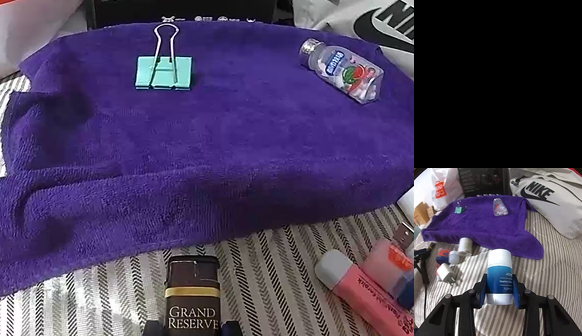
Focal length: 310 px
Question: Tell me the distance from the camera to the teal binder clip at pixel <165, 71>.
Answer: 23.5 centimeters

Question: What distance is the surface at <156, 192> from the camera at?
Answer: 12.2 centimeters

Question: Camera distance of the surface at <336, 295>?
Answer: 13.0 centimeters

